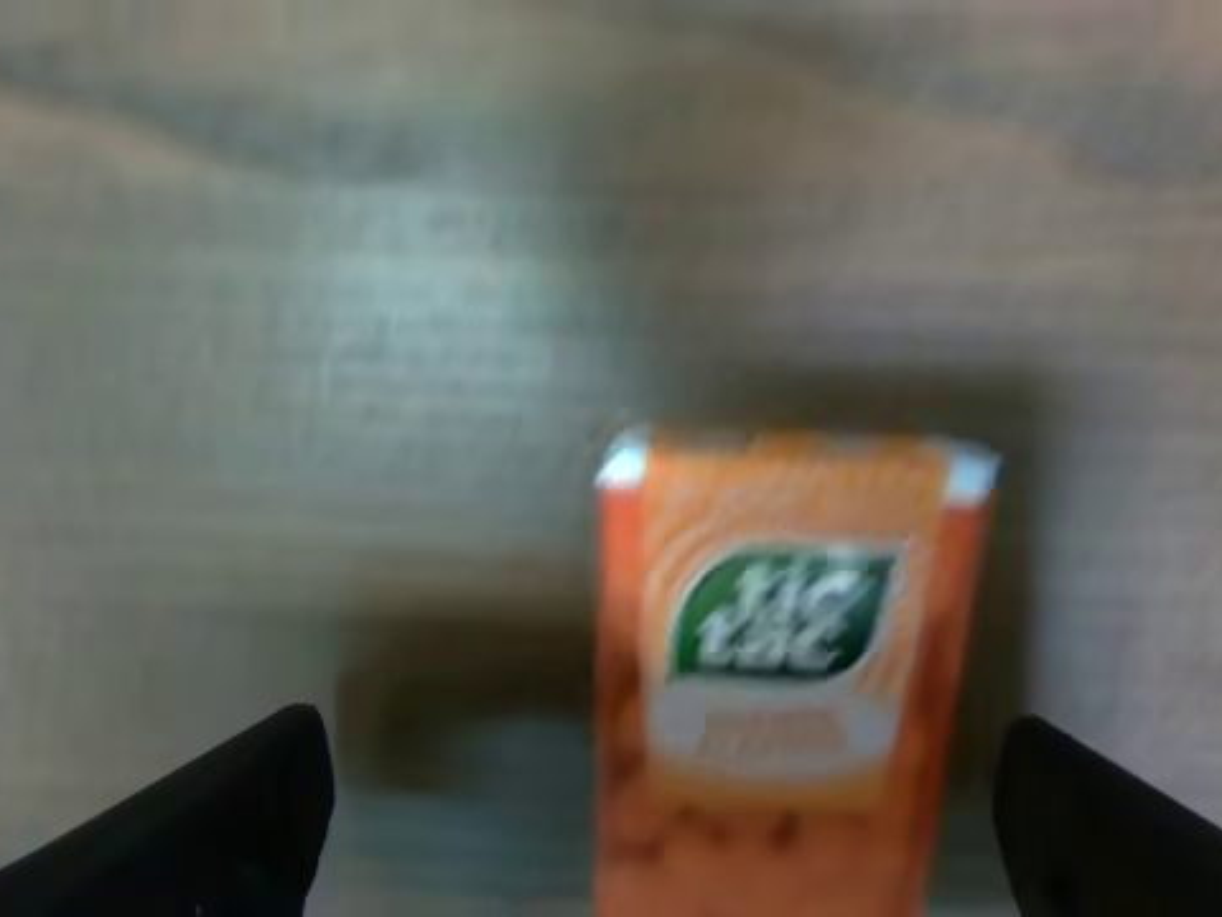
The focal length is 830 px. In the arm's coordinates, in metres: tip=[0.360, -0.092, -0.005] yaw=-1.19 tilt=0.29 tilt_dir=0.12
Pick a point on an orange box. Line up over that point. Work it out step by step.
Orange box: at (793, 543)
Where the gripper would land: (648, 766)
Offset right in the image ≈ 0.013 m
Offset up in the image ≈ 0.030 m
Image right, in the arm's axes = (cos(yaw), sin(yaw)) = (cos(-1.19), sin(-1.19)) = (0.372, -0.928)
Image up, in the arm's axes = (-sin(yaw), cos(yaw)) = (0.928, 0.372)
Move = offset right · image right + offset up · image up = 0.013 · (0.372, -0.928) + 0.030 · (0.928, 0.372) = (0.033, -0.001) m
Target = tip + move = (0.360, -0.092) + (0.033, -0.001) = (0.393, -0.093) m
Distance to move = √(0.033² + (-0.001)²) = 0.033 m
Lined up before the move (within 0.02 m)? 0.033 ≥ 0.02, so no
